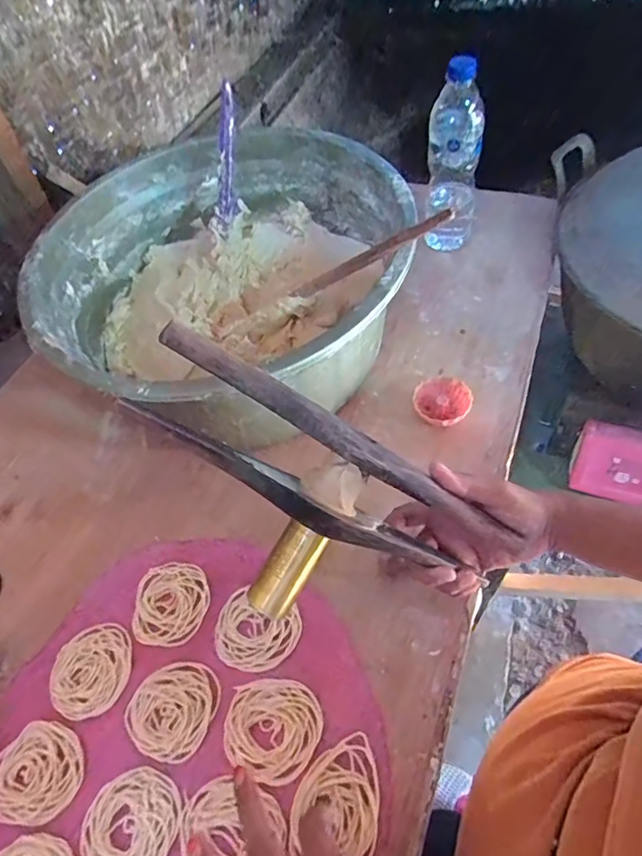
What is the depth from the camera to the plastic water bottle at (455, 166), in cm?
65.9
